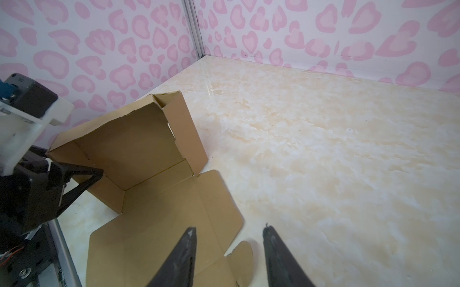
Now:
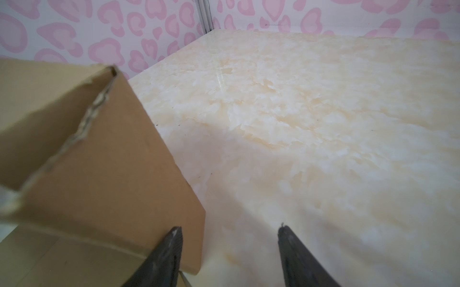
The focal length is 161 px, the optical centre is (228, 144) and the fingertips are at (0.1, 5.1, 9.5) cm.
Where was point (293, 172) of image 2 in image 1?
[257, 153]
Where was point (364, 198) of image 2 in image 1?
[289, 162]
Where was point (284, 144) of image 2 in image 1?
[253, 139]
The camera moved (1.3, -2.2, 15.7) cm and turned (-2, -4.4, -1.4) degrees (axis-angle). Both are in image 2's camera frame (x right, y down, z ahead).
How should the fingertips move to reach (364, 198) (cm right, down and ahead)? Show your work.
Same point in image 1: (289, 162)
Lens distortion: small
With the camera's turn undone = (289, 162) rotated by (2, 4.4, 1.4) degrees = (303, 159)
Shift in x = 303 − 364 = -61 px
Pixels from centre = 303 − 228 = 75 px
Depth = (focal length × move right − pixels from centre × move ahead) ÷ shift = (161 × 1.3 − 75 × 15.7) ÷ (-61) = (209.3 − 1177.5) ÷ (-61) = -968.2 ÷ (-61) = 15.9 cm
Right of the camera ≈ 13.5 cm
Down from the camera ≈ 5.0 cm
Offset = (right, down, depth) − fingertips = (13.5, 5.0, 15.9) − (0.1, 5.1, 9.5) = (13.4, -0.1, 6.4) cm
If I closed now, would that point be between the fingertips? no
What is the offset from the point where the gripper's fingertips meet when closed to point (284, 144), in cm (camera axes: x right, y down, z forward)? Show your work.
Same point in image 1: (253, 139)
Lens distortion: small
With the camera's turn undone = (253, 139) rotated by (2, 4.4, 1.4) degrees = (266, 134)
Shift in x = 266 − 284 = -18 px
Pixels from centre = 266 − 228 = 38 px
Depth = (focal length × move right − pixels from centre × move ahead) ÷ shift = (161 × 1.3 − 38 × 15.7) ÷ (-18) = (209.3 − 596.6) ÷ (-18) = -387.3 ÷ (-18) = 21.5 cm
Right of the camera = (x − centre x) × depth ÷ focal length = (284 − 228) × 21.5 ÷ 161 = 7.5 cm
Down from the camera = (y − centre y) × depth ÷ focal length = (144 − 144) × 21.5 ÷ 161 = 0.0 cm
Offset = (right, down, depth) − fingertips = (7.5, 0.0, 21.5) − (0.1, 5.1, 9.5) = (7.4, -5.1, 12.0) cm
If I closed now, would that point be between the fingertips? no
